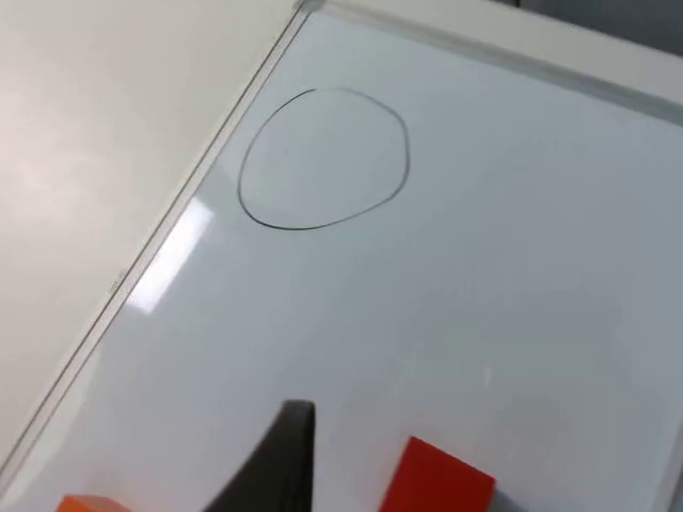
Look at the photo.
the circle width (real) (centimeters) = 12.7
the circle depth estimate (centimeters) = 48.6
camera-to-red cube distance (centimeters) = 35.1
